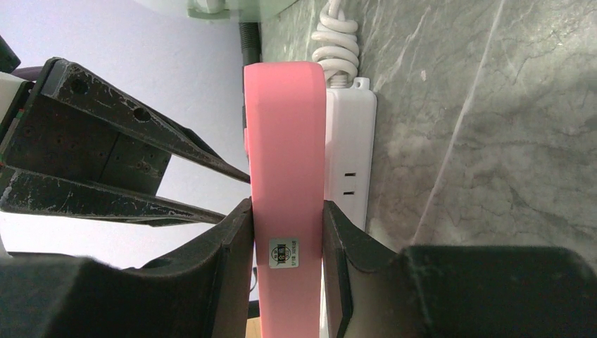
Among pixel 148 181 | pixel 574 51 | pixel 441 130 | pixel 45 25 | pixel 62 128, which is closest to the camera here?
pixel 574 51

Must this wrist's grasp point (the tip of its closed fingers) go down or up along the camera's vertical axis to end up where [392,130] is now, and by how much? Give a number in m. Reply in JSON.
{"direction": "up", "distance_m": 0.041}

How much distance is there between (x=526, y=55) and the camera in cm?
10.1

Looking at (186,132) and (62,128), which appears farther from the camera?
(186,132)

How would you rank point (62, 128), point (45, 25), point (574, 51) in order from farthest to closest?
point (45, 25) → point (62, 128) → point (574, 51)

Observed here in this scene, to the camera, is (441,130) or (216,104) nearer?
(441,130)

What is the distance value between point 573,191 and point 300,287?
0.354ft

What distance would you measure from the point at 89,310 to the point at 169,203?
0.532 feet

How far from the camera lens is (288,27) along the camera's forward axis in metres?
0.44

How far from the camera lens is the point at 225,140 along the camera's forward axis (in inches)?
31.39

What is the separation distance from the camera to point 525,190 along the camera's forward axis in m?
0.10

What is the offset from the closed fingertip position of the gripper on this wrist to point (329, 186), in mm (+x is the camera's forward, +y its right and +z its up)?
(55, 23, 6)

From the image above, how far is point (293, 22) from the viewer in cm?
40.9

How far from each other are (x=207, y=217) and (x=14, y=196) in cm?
9.5

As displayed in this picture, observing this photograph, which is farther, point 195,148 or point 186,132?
point 186,132

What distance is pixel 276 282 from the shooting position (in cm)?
13.9

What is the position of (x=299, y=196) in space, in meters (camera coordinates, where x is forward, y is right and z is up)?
(0.125, -0.002, -0.012)

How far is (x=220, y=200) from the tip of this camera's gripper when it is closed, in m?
0.70

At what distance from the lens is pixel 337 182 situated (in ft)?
0.67

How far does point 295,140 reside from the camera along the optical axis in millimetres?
118

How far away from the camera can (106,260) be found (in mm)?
760

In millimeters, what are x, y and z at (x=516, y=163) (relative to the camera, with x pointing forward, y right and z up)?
(105, 74, 1)

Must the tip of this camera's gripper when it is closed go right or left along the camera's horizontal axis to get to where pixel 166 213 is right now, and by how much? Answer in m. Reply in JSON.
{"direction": "left", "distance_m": 0.079}

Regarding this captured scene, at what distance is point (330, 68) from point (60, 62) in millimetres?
156

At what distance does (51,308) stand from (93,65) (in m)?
0.84

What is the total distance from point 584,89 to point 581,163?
0.069 ft

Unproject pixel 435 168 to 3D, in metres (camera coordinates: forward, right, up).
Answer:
(0.146, 0.063, -0.001)
